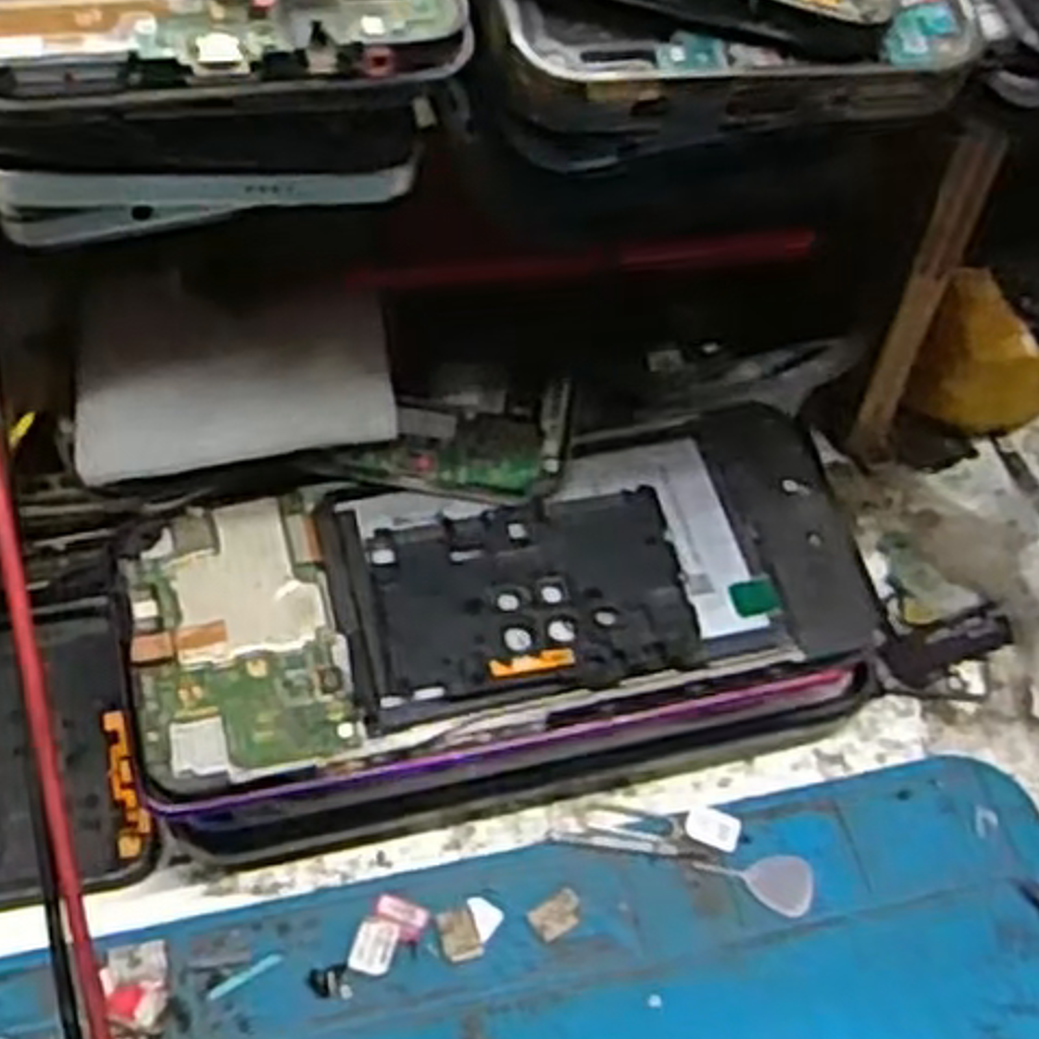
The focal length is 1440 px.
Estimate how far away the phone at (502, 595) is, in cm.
31.8
